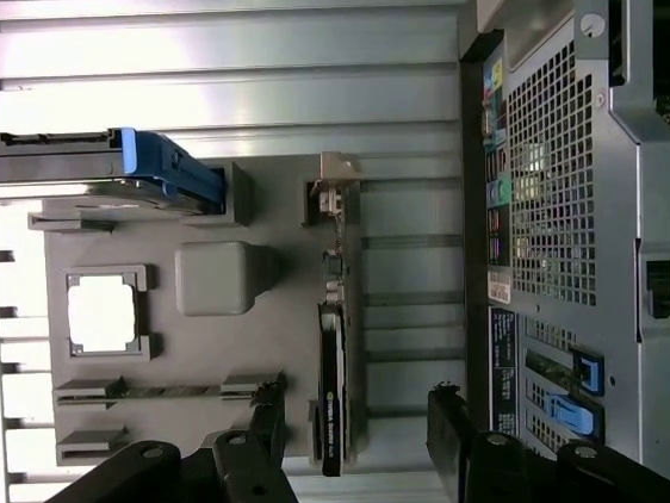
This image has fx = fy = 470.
Range to the spot at <498, 428>? Answer: 12.2in, roughly.
I'm wondering how far the ribbed metal worktop located at <225, 78> is from the spot at <668, 331>. If it isn't there, say 'None'. Answer: Roughly 11.5in in a straight line.
I want to know how far the grey tray located at <193, 360> is from the camera. If it isn't there, say 'None'. Answer: The grey tray located at <193, 360> sits about 12.6in away.
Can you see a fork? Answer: no
